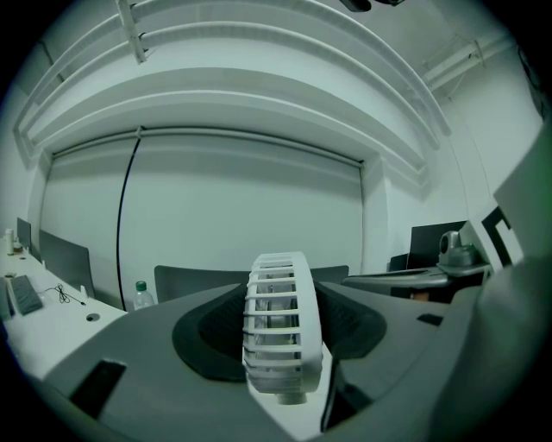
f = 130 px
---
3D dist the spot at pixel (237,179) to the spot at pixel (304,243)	55.2 centimetres
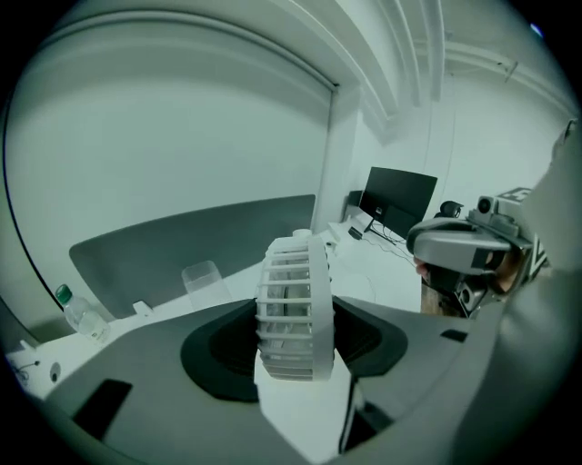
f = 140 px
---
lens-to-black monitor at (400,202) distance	69.1 centimetres
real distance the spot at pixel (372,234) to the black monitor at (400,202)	29.3 centimetres
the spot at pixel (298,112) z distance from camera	64.6 centimetres
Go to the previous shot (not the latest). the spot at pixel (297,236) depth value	78.8 centimetres
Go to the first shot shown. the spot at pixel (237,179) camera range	72.2 centimetres
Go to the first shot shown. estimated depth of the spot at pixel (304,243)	79.6 centimetres
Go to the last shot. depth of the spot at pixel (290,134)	67.9 centimetres
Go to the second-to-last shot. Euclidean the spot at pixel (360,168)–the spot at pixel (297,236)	85.4 centimetres
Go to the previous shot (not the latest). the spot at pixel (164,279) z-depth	34.7 centimetres
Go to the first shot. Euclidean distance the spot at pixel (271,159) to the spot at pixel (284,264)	81.3 centimetres
